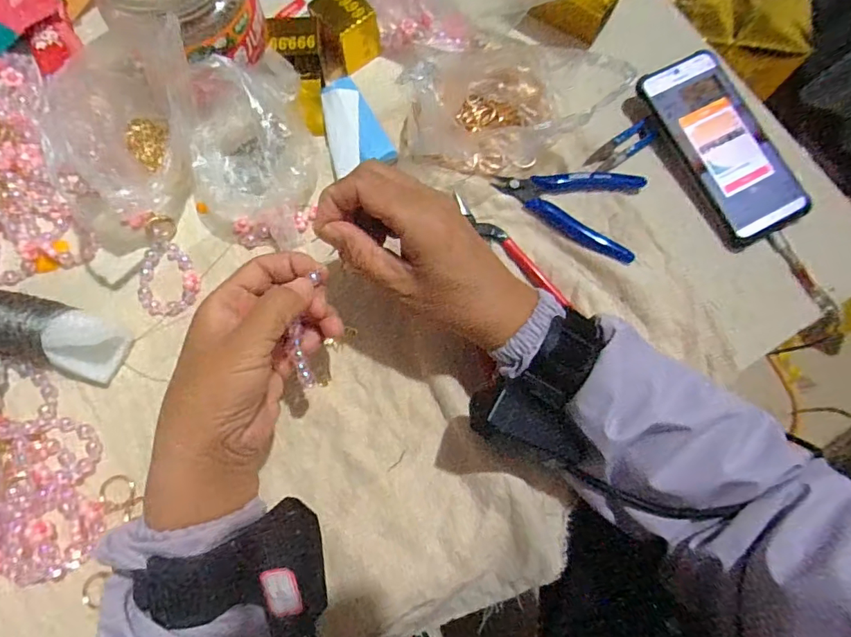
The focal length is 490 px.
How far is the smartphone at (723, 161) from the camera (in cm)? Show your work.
Edge pixels: (675, 62), (777, 231)
Physical size across the view: about 16.1 cm
Size in the image = sqrt((777 - 675)^2 + (231 - 62)^2) = 197 px
Distance from the camera = focal length * physical size / size in the image = 490 * 16.1 / 197 = 40.0 cm
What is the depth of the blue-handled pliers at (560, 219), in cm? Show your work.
Edge pixels: (493, 180), (634, 259)
Physical size across the view: about 12.8 cm
Size in the image = sqrt((634 - 493)^2 + (259 - 180)^2) = 162 px
Distance from the camera = focal length * physical size / size in the image = 490 * 12.8 / 162 = 38.7 cm
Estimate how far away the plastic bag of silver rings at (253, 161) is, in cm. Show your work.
Edge pixels: (270, 49), (280, 248)
Physical size across the view: about 14.9 cm
Size in the image = sqrt((280 - 270)^2 + (248 - 49)^2) = 199 px
Distance from the camera = focal length * physical size / size in the image = 490 * 14.9 / 199 = 36.7 cm
